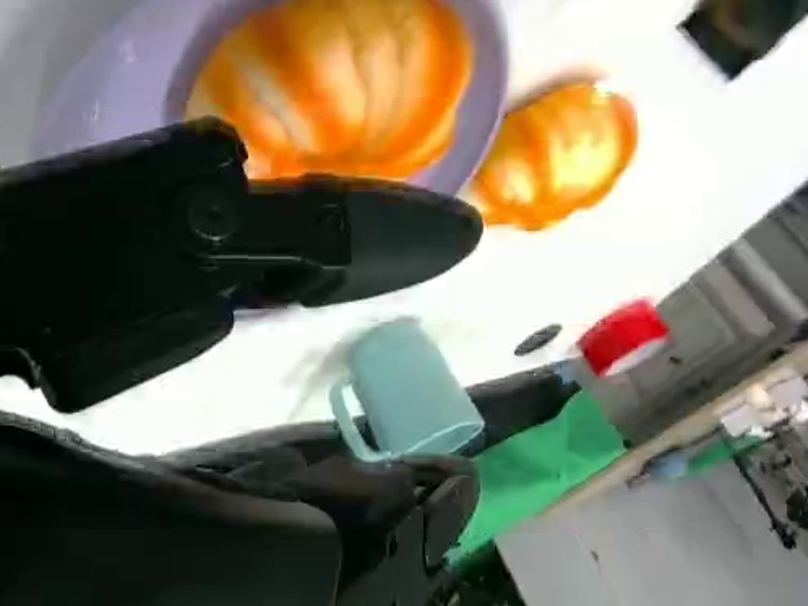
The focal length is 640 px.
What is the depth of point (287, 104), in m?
0.208
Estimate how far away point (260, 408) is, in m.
0.506
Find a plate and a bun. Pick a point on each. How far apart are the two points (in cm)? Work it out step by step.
Plate: pixel (109, 82), depth ~ 19.9 cm
Bun: pixel (338, 64), depth ~ 20.2 cm
Difference across the image ~ 7.2 cm
Depth difference = 20.2 - 19.9 = 0.3 cm
Distance = sqrt(difference across the image**2 + depth difference**2) = sqrt(7.2**2 + 0.3**2) = 7.2 cm
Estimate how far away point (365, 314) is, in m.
0.444
